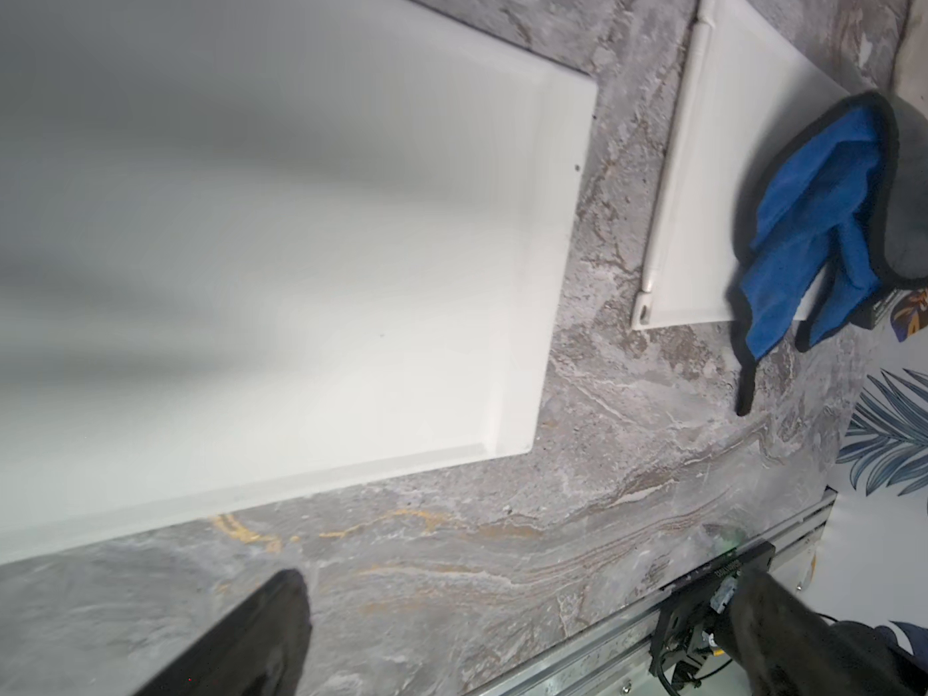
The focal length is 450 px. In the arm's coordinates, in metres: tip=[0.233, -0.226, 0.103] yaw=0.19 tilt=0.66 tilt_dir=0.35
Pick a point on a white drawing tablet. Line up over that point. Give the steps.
White drawing tablet: pixel (280, 242)
Spot straight below the gripper: (371, 417)
Error right in the picture: about -0.019 m
Error up in the picture: about 0.062 m
Picture right, in the arm's axes = (cos(yaw), sin(yaw)) = (cos(0.19), sin(0.19)) = (0.982, 0.189)
Picture up, in the arm's axes = (-sin(yaw), cos(yaw)) = (-0.189, 0.982)
Move = error right * picture right + error up * picture up = -0.019 * (0.982, 0.189) + 0.062 * (-0.189, 0.982) = (-0.030, 0.057) m
Target = tip + move = (0.233, -0.226) + (-0.030, 0.057) = (0.203, -0.169) m
Distance to move = sqrt((-0.030)^2 + 0.057^2) = 0.064 m
Already lined up (within 0.02 m)? 0.064 >= 0.02, so no
